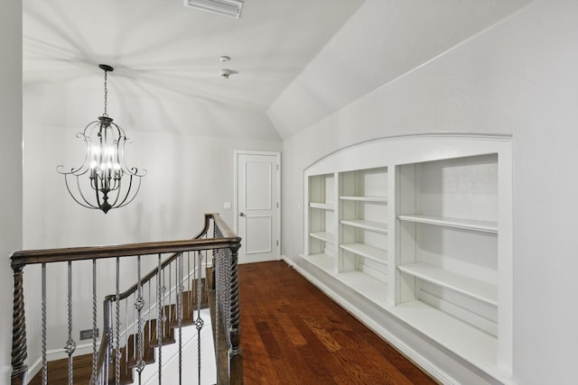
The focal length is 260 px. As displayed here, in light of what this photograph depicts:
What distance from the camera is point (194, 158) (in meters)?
4.86

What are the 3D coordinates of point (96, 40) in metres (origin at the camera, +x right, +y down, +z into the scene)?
(-1.78, -1.41, 2.41)

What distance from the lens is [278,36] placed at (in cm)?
236

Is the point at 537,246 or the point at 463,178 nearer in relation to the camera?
the point at 537,246

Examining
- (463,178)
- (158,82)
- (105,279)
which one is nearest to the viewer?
(463,178)

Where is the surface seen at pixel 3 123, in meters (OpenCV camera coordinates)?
(-1.40, -0.34, 1.27)

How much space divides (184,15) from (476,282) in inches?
121

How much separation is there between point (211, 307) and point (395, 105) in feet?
8.90

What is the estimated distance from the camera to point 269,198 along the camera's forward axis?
17.5 feet

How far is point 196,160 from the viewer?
4.88 meters

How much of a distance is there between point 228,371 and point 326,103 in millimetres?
2992

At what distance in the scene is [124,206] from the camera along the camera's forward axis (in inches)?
170

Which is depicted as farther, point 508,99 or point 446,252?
point 446,252

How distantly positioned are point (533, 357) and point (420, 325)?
2.47 ft

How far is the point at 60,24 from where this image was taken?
218 cm

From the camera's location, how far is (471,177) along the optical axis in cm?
207

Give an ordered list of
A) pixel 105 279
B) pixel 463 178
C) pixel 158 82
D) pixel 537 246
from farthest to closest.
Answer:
pixel 105 279
pixel 158 82
pixel 463 178
pixel 537 246

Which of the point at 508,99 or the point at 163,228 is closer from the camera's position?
the point at 508,99

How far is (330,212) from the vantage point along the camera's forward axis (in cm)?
439

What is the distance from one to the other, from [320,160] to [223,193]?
2.14 m

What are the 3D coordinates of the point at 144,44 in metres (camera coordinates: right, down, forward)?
(-1.38, -1.41, 2.47)

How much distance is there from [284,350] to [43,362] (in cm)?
172

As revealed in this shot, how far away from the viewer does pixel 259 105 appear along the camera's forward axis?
4371mm
